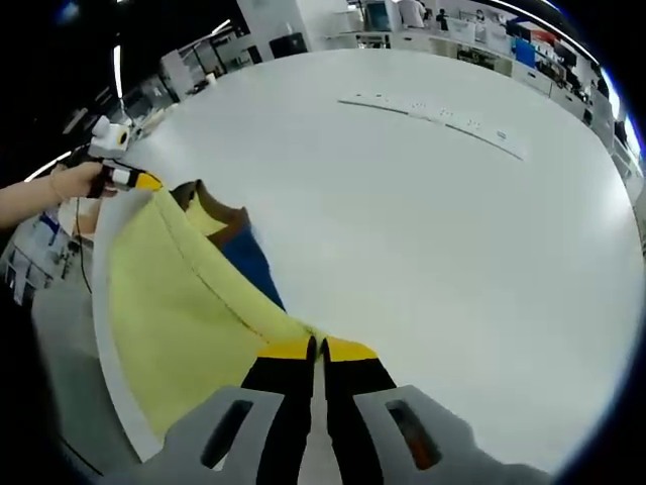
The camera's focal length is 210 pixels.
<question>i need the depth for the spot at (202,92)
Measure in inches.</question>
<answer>The spot at (202,92) sits about 37.5 in away.</answer>
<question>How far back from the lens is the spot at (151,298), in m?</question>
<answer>Looks like 0.171 m.</answer>
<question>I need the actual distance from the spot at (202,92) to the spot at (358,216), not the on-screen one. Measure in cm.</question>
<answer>Straight line: 144.4 cm.</answer>
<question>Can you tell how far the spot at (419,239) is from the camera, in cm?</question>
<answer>Around 14.3 cm.</answer>
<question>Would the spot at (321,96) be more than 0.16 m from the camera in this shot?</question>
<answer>yes</answer>
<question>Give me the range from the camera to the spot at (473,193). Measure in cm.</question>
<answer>Maybe 15.0 cm.</answer>
